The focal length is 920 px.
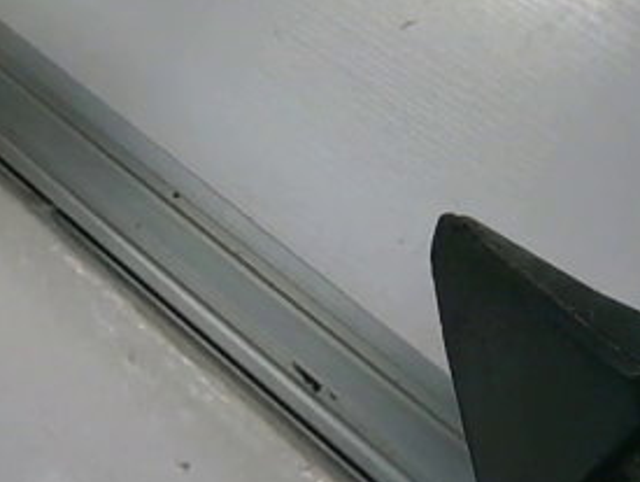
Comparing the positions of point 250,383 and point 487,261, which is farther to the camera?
point 250,383

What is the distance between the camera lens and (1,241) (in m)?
0.459

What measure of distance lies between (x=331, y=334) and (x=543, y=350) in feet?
1.006

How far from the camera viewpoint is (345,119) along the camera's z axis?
0.387 m

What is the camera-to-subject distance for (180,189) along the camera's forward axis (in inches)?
16.87

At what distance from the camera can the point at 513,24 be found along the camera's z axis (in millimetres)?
356

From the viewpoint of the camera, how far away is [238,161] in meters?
0.409

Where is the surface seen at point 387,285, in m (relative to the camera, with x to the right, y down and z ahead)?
(0.027, 0.017, 0.390)

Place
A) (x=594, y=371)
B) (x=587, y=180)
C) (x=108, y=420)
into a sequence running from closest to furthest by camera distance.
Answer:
(x=594, y=371)
(x=587, y=180)
(x=108, y=420)

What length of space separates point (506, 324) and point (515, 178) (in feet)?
0.830

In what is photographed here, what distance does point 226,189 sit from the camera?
41.3cm

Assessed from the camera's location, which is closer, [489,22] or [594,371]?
[594,371]

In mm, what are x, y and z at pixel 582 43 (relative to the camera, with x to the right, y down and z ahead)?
(97, -74, 348)

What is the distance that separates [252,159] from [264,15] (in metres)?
0.064

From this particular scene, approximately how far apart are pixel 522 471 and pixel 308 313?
29.9 cm

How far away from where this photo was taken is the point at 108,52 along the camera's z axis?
42.8 cm

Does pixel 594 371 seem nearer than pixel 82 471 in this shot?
Yes

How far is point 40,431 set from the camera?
0.466m

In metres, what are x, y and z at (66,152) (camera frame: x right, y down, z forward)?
(-0.129, -0.045, 0.455)

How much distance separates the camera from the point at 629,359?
3.63 inches

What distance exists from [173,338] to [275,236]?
0.234ft

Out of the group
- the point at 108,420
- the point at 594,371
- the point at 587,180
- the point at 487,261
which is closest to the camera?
the point at 594,371
